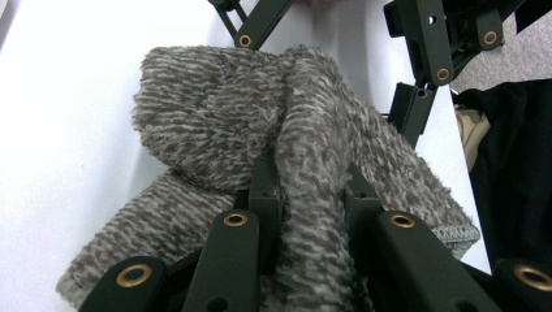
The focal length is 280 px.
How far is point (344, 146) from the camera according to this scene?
8.7 centimetres

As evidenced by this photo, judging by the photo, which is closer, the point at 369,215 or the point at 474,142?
the point at 369,215

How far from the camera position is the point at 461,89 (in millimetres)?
1072

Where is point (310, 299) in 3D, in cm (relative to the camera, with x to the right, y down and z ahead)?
(0.8, 3.3, 6.5)

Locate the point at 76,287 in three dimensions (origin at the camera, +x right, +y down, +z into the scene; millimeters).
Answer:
(-60, 39, 84)

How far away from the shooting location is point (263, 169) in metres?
0.087

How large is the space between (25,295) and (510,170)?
0.338 meters

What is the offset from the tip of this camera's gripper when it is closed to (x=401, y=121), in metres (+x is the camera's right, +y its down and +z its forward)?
(0.049, -0.024, 0.018)

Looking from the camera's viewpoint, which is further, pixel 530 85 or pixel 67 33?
pixel 530 85

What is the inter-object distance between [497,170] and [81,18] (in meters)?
0.350

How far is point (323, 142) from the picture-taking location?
0.259 ft

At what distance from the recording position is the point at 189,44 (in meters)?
0.184

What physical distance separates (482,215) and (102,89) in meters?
0.301

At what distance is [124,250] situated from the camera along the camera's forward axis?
8.6 centimetres

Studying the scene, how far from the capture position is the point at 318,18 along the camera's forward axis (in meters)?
0.202

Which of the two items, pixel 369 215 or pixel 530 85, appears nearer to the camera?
pixel 369 215

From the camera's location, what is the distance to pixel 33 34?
0.573 feet

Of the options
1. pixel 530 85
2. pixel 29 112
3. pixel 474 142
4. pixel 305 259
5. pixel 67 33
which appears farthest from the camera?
pixel 530 85

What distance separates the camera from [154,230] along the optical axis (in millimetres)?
89

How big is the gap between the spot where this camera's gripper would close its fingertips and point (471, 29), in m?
0.092

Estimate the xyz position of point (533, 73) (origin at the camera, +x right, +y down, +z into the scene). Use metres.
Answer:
(1.043, -0.336, 1.139)

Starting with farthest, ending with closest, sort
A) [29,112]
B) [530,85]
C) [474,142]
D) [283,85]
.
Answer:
[530,85] > [474,142] > [29,112] > [283,85]

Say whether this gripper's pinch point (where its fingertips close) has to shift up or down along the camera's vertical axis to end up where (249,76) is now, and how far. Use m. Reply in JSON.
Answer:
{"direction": "up", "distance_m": 0.036}

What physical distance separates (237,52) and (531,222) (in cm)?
24.7

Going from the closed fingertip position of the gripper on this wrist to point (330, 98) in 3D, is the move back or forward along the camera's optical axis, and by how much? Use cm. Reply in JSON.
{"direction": "back", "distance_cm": 2.6}

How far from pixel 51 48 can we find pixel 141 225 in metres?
0.155
